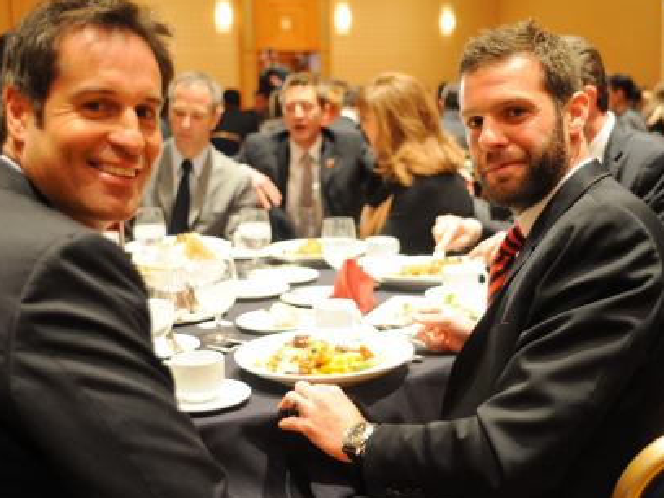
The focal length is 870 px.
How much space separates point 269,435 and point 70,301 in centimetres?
77

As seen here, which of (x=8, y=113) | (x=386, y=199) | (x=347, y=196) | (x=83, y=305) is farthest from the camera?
(x=347, y=196)

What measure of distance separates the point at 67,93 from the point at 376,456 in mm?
771

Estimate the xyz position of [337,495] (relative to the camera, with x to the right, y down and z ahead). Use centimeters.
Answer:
(1, 50, 176)

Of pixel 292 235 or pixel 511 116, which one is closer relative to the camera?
pixel 511 116

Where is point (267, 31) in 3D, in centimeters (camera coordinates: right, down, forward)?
(-98, -330, 1328)

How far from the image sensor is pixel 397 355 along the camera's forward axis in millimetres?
1837

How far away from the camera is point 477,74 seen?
1.71 metres

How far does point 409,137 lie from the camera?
146 inches

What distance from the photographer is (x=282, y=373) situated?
1753 millimetres

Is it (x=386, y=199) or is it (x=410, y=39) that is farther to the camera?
(x=410, y=39)

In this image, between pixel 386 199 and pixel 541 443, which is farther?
pixel 386 199

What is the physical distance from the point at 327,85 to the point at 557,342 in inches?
192

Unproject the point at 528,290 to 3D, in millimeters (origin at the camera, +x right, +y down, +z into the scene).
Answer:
(326, 69, 1457)

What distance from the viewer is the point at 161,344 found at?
1.91m

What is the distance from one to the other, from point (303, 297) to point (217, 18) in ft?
37.0

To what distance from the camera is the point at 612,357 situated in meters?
1.33

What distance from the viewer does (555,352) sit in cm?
136

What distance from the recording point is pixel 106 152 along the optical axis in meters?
1.19

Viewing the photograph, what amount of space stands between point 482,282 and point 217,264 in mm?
766

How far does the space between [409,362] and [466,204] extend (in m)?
1.73

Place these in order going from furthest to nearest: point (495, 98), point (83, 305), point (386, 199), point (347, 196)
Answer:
point (347, 196), point (386, 199), point (495, 98), point (83, 305)

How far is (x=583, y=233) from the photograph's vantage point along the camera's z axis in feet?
4.56
